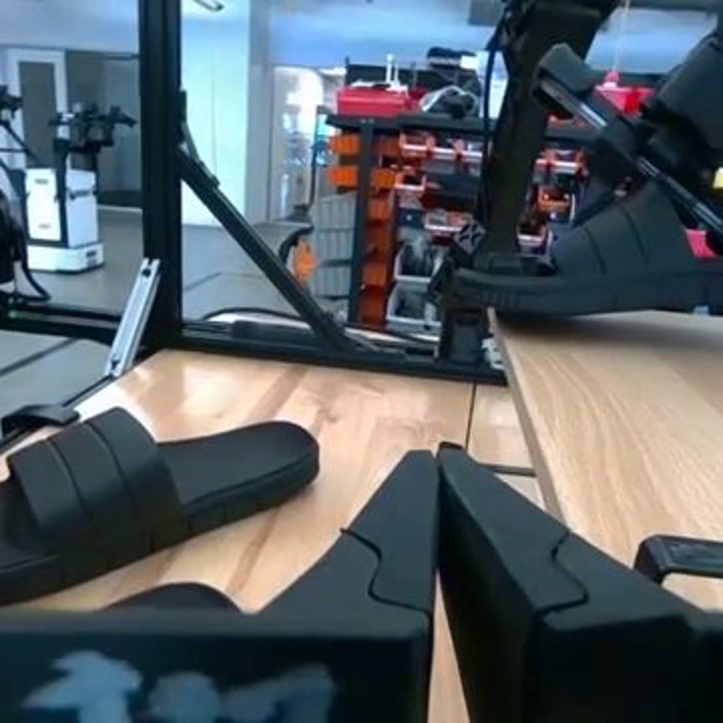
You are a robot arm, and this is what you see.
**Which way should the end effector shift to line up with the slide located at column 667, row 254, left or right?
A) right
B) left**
A)

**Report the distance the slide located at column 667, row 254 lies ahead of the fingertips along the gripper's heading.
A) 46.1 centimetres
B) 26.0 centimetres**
B)

